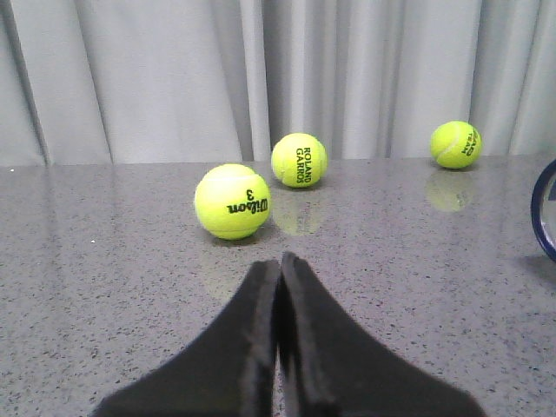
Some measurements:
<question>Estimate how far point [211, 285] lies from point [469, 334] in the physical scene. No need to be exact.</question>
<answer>About 177 millimeters.</answer>
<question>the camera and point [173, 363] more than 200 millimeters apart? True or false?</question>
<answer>false</answer>
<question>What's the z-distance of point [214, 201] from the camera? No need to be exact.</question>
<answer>Depth: 363 millimeters.</answer>
